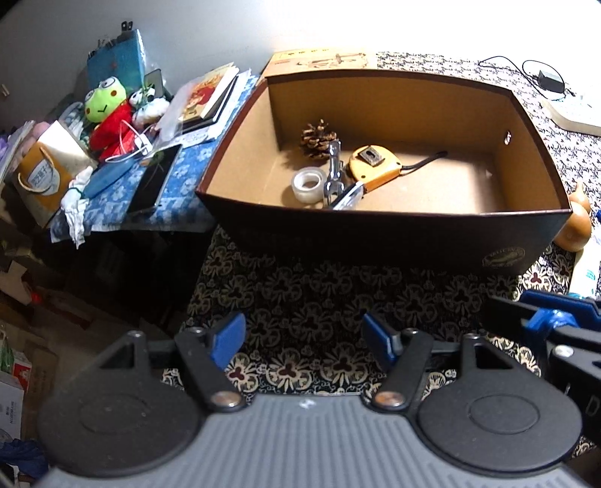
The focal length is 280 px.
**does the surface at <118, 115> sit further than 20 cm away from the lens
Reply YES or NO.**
YES.

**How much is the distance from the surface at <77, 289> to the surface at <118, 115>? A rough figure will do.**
Approximately 69 cm.

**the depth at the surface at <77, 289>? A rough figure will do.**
Approximately 77 cm.

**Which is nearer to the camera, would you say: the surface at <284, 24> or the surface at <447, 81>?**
The surface at <447, 81>.

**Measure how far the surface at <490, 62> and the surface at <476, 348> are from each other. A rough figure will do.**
Approximately 70 cm.

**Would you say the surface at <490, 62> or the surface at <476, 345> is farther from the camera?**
The surface at <490, 62>.

